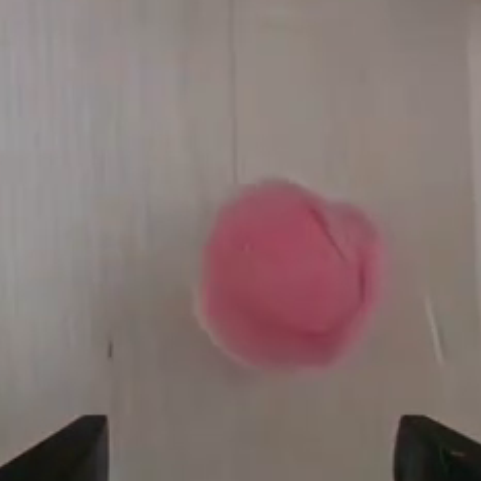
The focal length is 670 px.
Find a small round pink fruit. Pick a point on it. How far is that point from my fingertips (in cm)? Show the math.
Where the fingertips would meet: pixel (258, 448), depth ≈ 11.0 cm
Small round pink fruit: pixel (294, 254), depth ≈ 10.3 cm
Forward = object depth − fingertip depth = 10.3 − 11.0 = -0.7 cm
Right of the fingertips ≈ 0.5 cm
Down from the fingertips ≈ -3.1 cm
Distance = √(forward² + right² + down²) = √((-0.7)² + 0.5² + (-3.1)²) = 3.2 cm
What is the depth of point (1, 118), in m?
0.127
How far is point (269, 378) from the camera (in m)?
0.128
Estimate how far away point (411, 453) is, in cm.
9.9
